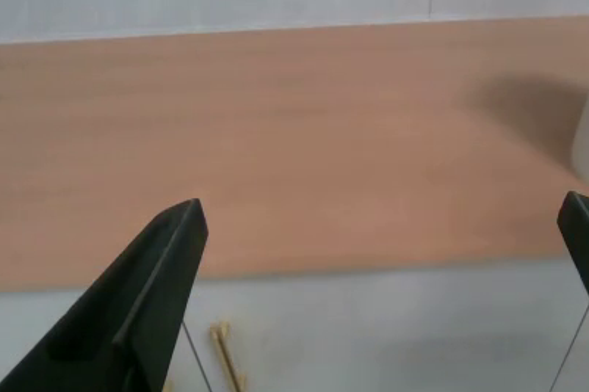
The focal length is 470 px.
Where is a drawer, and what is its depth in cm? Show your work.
Location: (398, 361)
Opposite edges: (211, 386), (559, 365)
Size in the image = √((559 − 211)² + (386 − 365)²) = 349 px
True size ≈ 38.8 cm
Depth = focal length × true size ÷ size in the image = 470 × 38.8 ÷ 349 = 52.3 cm
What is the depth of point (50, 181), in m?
0.449
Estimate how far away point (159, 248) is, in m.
0.102
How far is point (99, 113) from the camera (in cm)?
56.0
